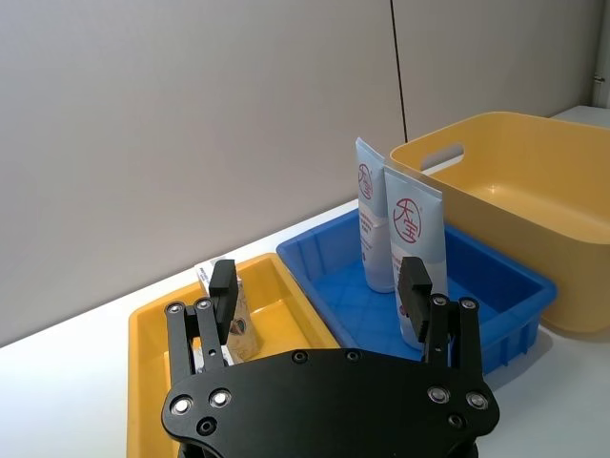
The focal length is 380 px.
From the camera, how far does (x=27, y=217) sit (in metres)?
0.446

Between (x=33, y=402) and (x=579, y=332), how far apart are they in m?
0.596

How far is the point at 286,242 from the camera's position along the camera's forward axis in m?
0.487

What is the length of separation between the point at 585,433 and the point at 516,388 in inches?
2.11

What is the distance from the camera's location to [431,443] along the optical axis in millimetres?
95

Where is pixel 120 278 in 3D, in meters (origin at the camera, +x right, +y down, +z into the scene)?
(-0.262, 0.069, 0.532)

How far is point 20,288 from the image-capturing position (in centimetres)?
47.3

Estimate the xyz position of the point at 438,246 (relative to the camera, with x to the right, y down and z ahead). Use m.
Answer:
(0.117, 0.015, 0.325)

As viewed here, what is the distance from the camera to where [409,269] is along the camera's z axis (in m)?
0.171

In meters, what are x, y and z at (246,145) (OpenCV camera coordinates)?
(-0.085, -0.124, 0.550)

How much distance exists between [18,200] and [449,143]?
574mm

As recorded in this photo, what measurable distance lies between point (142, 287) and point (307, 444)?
51.6 centimetres

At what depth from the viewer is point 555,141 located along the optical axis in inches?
19.33

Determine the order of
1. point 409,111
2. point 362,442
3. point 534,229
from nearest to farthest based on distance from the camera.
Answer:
1. point 362,442
2. point 534,229
3. point 409,111

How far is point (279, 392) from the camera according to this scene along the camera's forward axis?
0.110 meters

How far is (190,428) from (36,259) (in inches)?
18.87

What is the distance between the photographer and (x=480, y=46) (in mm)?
696

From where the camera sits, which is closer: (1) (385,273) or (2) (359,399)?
(2) (359,399)

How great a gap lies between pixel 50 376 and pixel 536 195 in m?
0.699

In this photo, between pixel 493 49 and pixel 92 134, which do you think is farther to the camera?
pixel 493 49

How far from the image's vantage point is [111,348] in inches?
18.74

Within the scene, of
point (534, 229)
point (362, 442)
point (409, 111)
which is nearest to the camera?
point (362, 442)
